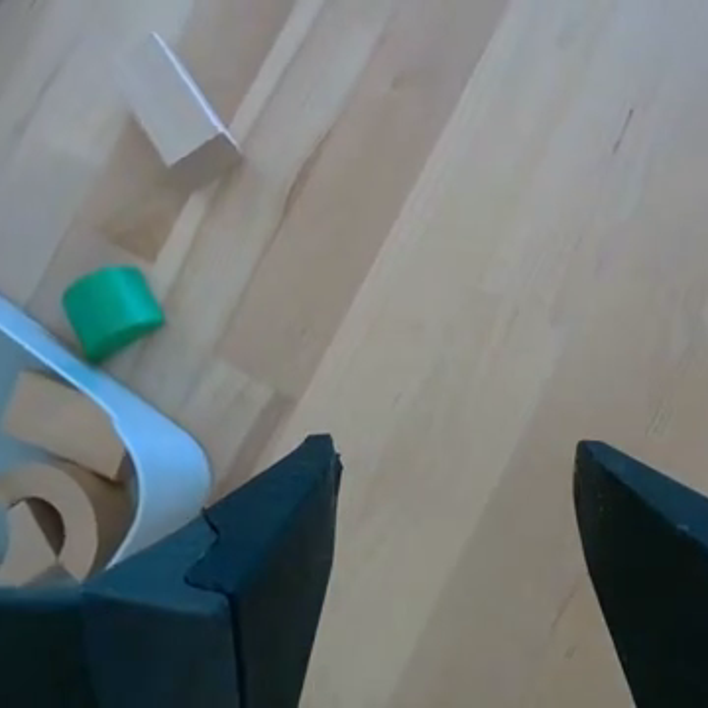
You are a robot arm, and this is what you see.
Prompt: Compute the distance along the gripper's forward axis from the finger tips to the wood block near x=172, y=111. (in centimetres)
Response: ~20.2 centimetres

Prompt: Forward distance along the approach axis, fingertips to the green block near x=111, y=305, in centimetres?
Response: ~17.5 centimetres

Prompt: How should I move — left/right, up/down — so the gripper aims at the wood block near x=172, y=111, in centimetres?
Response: left: 11.1 centimetres, then up: 6.4 centimetres

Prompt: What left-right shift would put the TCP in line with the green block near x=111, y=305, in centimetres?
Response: left: 13.8 centimetres

